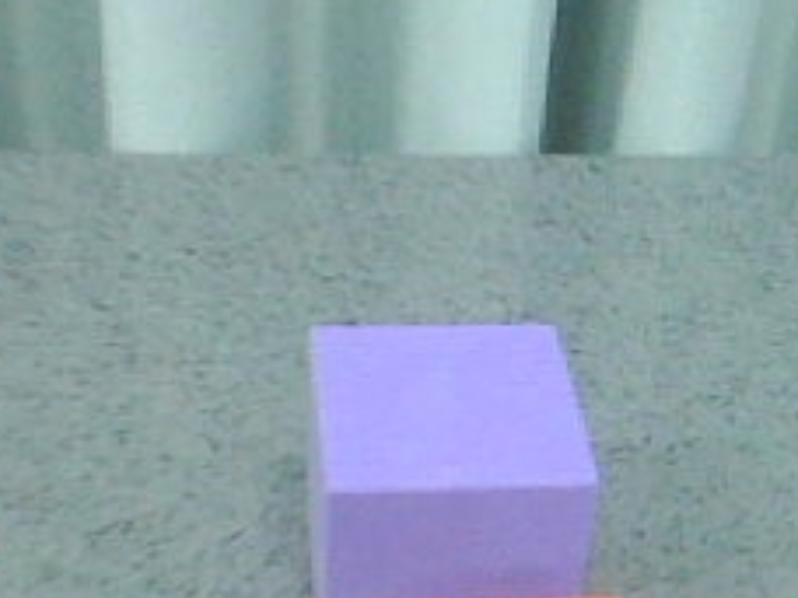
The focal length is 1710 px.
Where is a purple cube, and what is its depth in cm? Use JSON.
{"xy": [453, 473], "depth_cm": 37.2}
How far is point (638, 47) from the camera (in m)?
0.59
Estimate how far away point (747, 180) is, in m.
0.59
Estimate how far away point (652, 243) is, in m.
0.56
